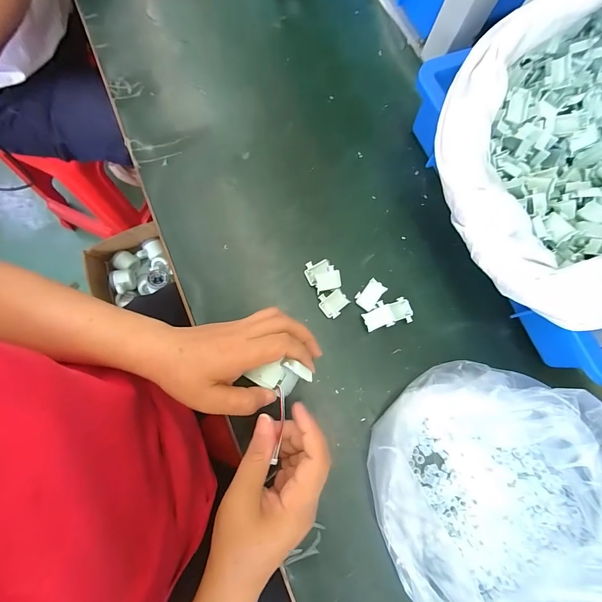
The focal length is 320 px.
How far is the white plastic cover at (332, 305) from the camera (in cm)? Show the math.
Endpoints: (323, 312), (344, 294)
True size ≈ 3.2 cm
Size in pixels = sqrt((344 - 323)^2 + (312 - 294)^2) = 28 px
Distance = focal length * true size / size in pixels = 320 * 3.2 / 28 = 36.6 cm
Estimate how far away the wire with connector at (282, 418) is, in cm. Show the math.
Endpoints: (280, 386), (275, 466)
True size ≈ 6.9 cm
Size in pixels = sqrt((280 - 275)^2 + (466 - 386)^2) = 80 px
Distance = focal length * true size / size in pixels = 320 * 6.9 / 80 = 27.6 cm
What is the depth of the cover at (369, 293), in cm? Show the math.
Endpoints: (380, 282), (361, 307)
True size ≈ 3.6 cm
Size in pixels = sqrt((380 - 361)^2 + (307 - 282)^2) = 31 px
Distance = focal length * true size / size in pixels = 320 * 3.6 / 31 = 37.2 cm
